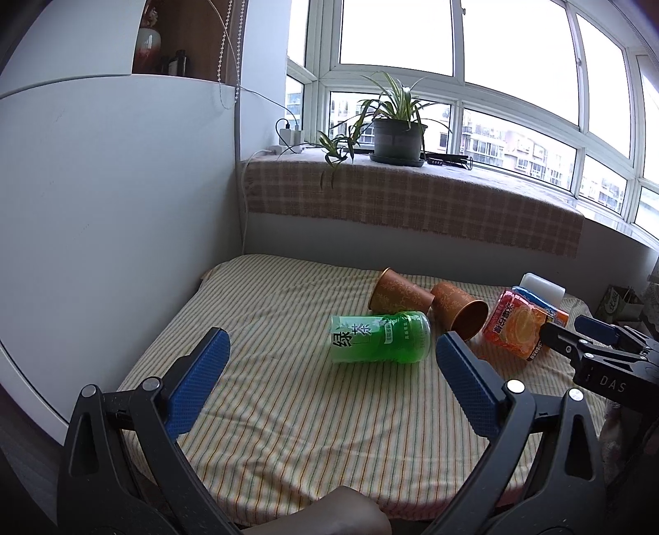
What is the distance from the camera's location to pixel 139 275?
332 mm

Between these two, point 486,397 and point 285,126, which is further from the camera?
point 285,126

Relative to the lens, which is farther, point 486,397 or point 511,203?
point 511,203

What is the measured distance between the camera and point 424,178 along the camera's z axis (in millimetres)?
499

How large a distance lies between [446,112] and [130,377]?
4.853 ft

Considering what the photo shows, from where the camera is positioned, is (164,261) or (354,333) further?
(164,261)

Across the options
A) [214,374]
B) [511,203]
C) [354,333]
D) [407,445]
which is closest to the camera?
[214,374]

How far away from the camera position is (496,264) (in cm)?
53.7

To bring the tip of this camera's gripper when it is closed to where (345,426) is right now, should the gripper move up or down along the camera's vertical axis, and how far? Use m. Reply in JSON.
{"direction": "down", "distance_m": 0.136}

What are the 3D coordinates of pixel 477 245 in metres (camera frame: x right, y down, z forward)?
(0.348, -0.036, 0.531)

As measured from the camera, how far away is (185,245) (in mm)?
446

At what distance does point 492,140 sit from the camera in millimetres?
1034

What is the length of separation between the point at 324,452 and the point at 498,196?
0.581 meters

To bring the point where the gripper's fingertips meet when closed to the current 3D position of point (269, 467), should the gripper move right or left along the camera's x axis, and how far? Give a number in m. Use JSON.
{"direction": "left", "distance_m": 0.055}

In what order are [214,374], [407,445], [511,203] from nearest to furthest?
[214,374] < [407,445] < [511,203]

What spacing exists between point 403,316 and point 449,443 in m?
0.161

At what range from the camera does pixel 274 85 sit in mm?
621

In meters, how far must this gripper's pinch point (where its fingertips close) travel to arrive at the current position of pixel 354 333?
0.153

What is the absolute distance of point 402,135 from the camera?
0.551 m

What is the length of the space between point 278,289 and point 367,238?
253 millimetres

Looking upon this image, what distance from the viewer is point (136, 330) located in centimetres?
32.5

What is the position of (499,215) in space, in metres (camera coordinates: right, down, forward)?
(0.393, -0.105, 0.488)

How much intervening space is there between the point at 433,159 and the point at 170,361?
33.38 inches

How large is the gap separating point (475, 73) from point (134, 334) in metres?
1.635

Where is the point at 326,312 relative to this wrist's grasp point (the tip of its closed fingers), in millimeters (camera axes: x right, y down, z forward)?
(-6, 45, 256)

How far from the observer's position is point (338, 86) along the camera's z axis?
103.9 centimetres

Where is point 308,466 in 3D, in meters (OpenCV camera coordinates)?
(-0.021, 0.194, 0.180)
